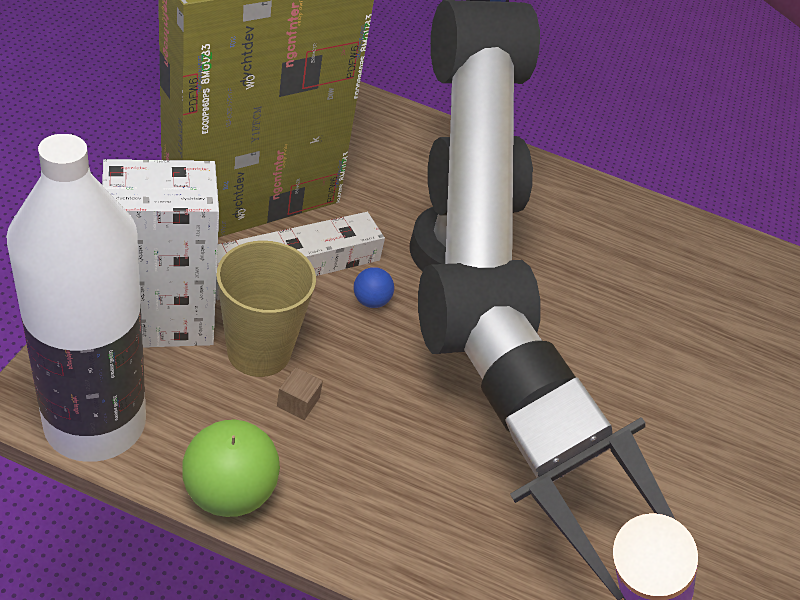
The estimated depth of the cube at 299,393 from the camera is 85 centimeters.
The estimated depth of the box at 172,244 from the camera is 79 centimeters.
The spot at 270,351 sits 85 centimeters from the camera.
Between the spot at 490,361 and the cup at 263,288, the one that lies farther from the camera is the cup at 263,288.
